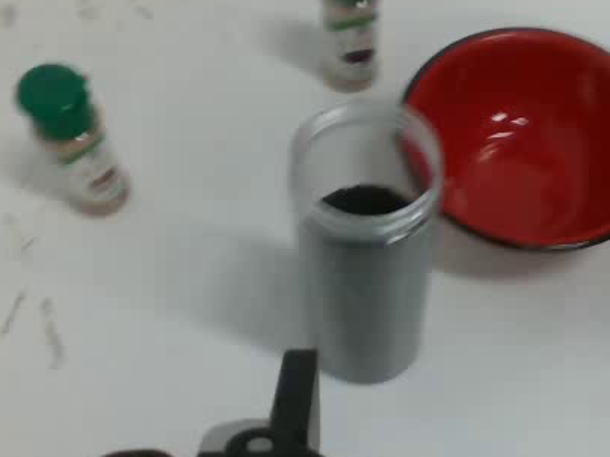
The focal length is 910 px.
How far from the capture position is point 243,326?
521mm

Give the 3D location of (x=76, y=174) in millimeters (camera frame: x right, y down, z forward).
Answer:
(-126, -30, 522)

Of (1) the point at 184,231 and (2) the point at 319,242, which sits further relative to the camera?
(1) the point at 184,231

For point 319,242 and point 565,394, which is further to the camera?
point 565,394

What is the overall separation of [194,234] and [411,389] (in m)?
0.161

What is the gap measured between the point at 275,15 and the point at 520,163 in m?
0.202

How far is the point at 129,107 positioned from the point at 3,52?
0.097 metres

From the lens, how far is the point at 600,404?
0.487 metres

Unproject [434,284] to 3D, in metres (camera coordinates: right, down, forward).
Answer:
(0.076, 0.033, 0.531)

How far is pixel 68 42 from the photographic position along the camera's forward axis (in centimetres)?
63.5

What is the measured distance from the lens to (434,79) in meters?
0.536

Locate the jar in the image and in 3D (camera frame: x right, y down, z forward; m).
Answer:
(364, 255), at (0.024, 0.011, 0.370)

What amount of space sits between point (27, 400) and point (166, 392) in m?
0.073

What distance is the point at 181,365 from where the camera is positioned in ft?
1.671

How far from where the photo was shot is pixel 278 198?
56.5 centimetres

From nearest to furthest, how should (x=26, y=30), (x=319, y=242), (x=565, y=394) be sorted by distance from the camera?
(x=319, y=242) → (x=565, y=394) → (x=26, y=30)

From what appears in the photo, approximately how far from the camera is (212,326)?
52.1cm

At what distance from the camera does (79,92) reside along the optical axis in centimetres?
48.7
